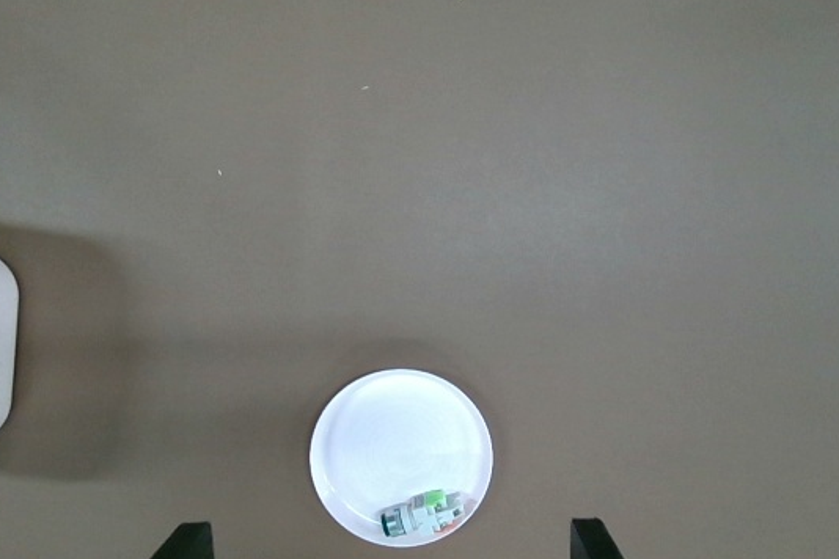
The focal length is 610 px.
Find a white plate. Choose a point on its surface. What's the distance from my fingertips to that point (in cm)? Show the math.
Where the fingertips would meet: pixel (392, 533), depth ≈ 16.4 cm
White plate: pixel (399, 435), depth ≈ 62.5 cm
Forward = object depth - fingertip depth = 62.5 - 16.4 = 46.1 cm
Right of the fingertips ≈ -2.3 cm
Down from the fingertips ≈ 6.7 cm
Distance = sqrt(forward^2 + right^2 + down^2) = sqrt(46.1^2 + (-2.3)^2 + 6.7^2) = 46.6 cm
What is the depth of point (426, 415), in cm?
62.2
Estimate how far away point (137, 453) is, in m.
0.627
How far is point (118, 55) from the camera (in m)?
0.596
